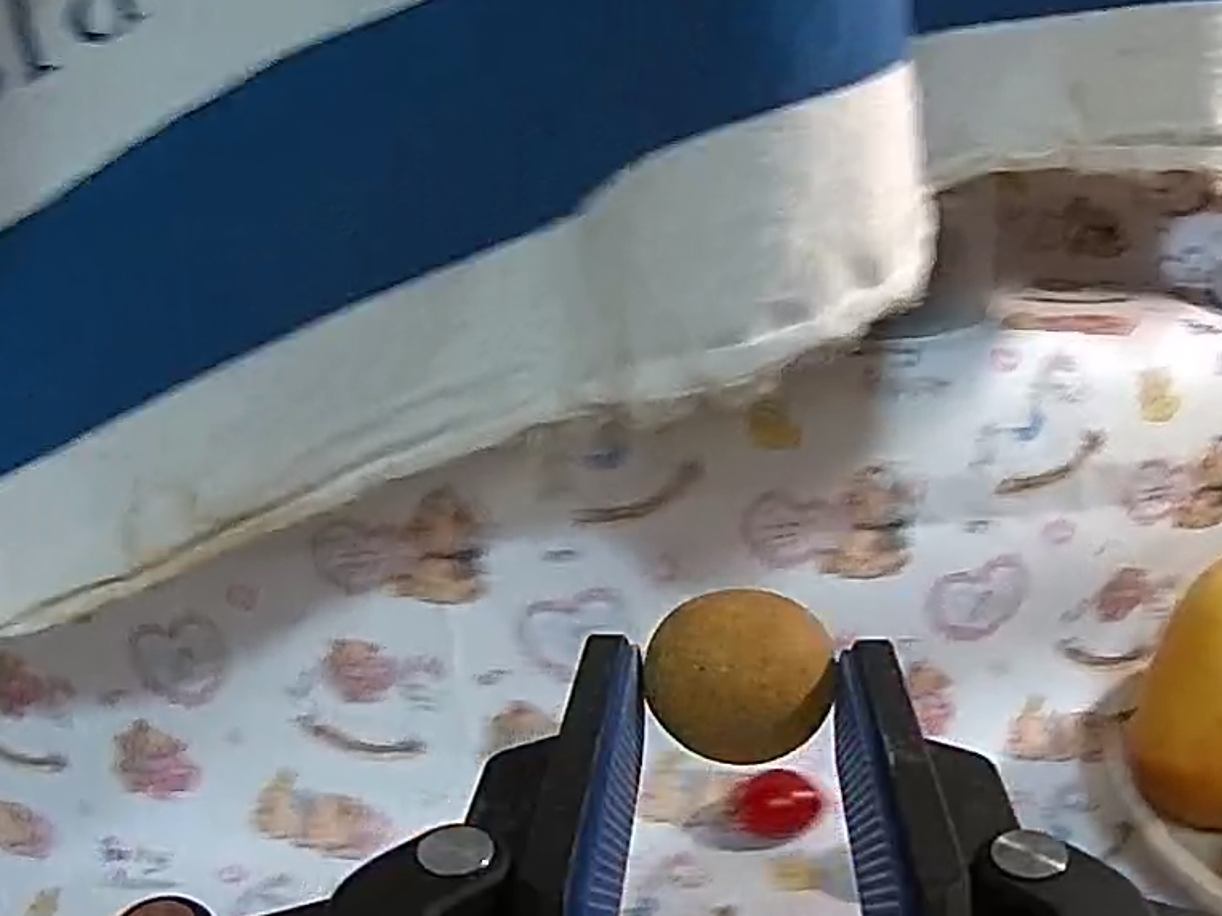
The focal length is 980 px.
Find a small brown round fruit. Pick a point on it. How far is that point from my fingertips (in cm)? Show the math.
Where the fingertips would meet: pixel (724, 666), depth ≈ 13.1 cm
Small brown round fruit: pixel (740, 674), depth ≈ 11.7 cm
Ahead = object depth − fingertip depth = 11.7 − 13.1 = -1.4 cm
Right of the fingertips ≈ 0.2 cm
Down from the fingertips ≈ -0.3 cm
Distance = √(ahead² + right² + down²) = √((-1.4)² + 0.2² + (-0.3)²) = 1.4 cm
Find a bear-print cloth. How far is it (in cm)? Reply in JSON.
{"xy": [1213, 495], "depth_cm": 32.8}
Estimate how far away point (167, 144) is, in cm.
21.0
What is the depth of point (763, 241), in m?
0.188
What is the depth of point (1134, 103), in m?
0.239
